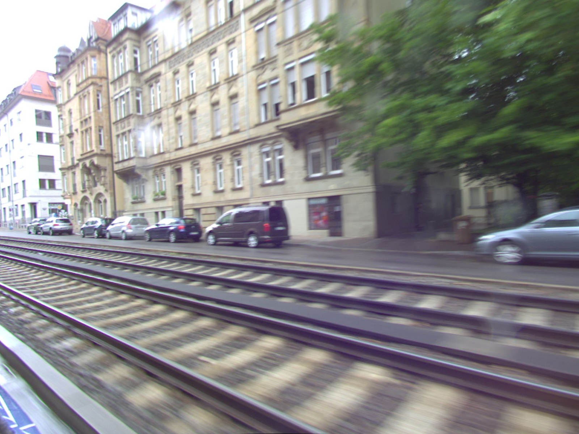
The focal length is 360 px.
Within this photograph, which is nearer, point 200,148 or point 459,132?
point 459,132

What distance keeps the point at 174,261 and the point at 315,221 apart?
9.69m

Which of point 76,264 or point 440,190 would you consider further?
point 440,190

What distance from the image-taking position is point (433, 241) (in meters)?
15.2

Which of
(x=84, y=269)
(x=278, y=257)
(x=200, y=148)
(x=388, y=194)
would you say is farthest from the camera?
(x=200, y=148)

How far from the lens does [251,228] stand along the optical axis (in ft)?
51.7

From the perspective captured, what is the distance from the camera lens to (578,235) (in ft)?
27.8

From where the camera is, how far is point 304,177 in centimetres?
1975

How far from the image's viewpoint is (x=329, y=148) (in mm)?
18994

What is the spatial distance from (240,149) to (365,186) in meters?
9.29

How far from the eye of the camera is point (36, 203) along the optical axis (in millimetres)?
54096

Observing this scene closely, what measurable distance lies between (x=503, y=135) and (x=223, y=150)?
17.9 metres

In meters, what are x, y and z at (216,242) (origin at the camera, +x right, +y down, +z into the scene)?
(-3.58, 1.19, 17.53)

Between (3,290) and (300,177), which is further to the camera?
(300,177)

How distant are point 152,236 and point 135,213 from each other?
41.6 feet

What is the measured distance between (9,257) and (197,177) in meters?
13.3

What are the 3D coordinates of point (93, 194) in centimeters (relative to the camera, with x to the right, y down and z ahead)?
(-2104, -239, 3837)

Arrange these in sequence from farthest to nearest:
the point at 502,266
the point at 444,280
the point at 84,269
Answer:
the point at 84,269
the point at 502,266
the point at 444,280

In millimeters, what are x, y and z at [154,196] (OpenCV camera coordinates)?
(-11327, -1661, 30138)

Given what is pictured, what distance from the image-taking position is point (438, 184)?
23786mm

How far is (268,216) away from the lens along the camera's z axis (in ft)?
50.7

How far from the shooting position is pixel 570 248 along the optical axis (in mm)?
8604

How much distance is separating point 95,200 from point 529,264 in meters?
39.7
